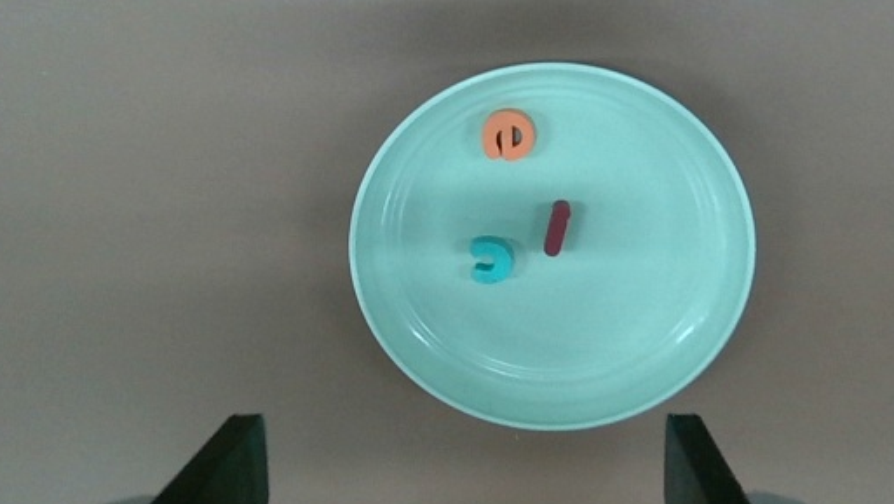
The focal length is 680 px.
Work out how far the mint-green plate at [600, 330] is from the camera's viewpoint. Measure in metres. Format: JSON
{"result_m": 0.362}
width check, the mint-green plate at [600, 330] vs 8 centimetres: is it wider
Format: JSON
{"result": true}
